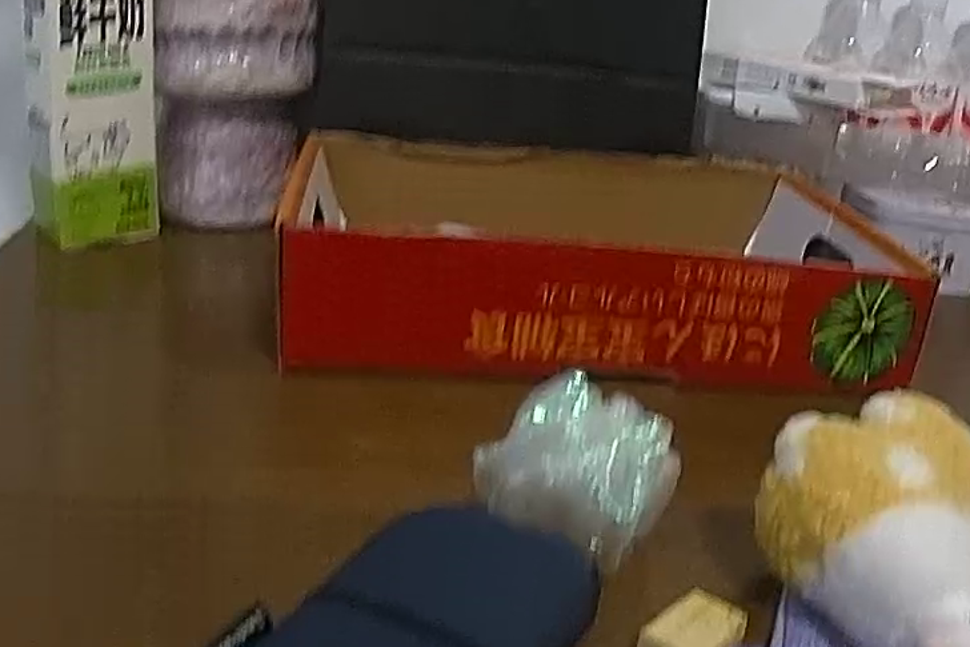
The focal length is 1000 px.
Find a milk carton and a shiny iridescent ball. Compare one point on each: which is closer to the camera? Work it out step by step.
Milk carton: at (91, 91), depth ≈ 56.7 cm
Shiny iridescent ball: at (581, 464), depth ≈ 31.2 cm
Comparison: 31.2 < 56.7
Closer to the camera: shiny iridescent ball
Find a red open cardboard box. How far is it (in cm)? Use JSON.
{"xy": [594, 318], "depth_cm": 45.7}
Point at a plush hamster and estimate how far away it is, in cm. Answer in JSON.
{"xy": [928, 544], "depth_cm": 27.3}
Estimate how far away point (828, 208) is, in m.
0.592
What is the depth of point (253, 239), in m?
0.641
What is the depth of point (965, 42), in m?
0.722
